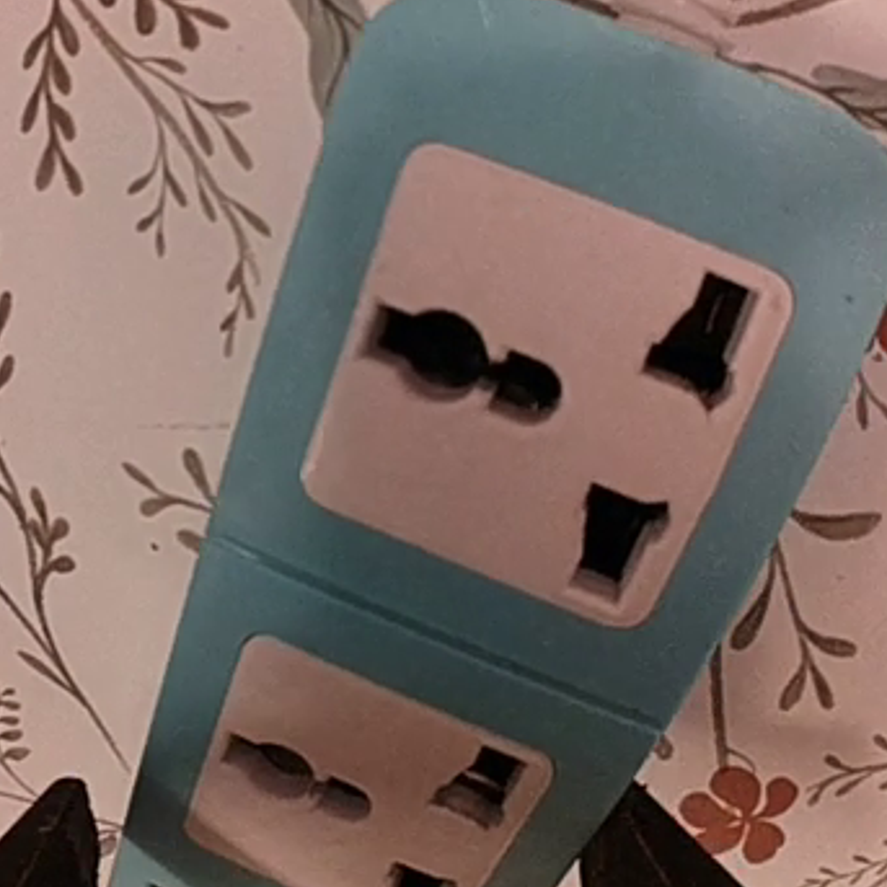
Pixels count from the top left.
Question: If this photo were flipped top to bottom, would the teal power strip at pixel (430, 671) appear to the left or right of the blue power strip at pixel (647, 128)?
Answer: Left.

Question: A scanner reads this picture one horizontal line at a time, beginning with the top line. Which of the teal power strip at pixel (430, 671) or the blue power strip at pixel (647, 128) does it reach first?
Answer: The blue power strip.

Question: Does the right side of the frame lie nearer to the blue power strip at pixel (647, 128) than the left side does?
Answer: Yes.

